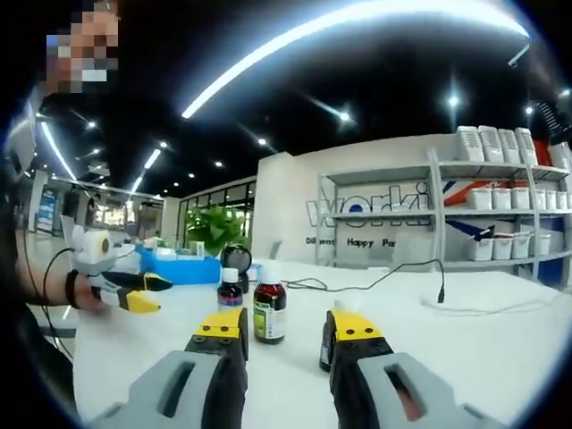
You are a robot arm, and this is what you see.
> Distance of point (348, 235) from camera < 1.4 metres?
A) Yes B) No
B) No
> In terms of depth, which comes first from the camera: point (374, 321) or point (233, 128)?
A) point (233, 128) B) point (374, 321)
B) point (374, 321)
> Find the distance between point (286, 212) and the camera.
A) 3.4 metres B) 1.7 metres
A) 3.4 metres
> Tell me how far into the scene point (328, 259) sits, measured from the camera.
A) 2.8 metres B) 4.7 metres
A) 2.8 metres
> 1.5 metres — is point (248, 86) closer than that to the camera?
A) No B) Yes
A) No
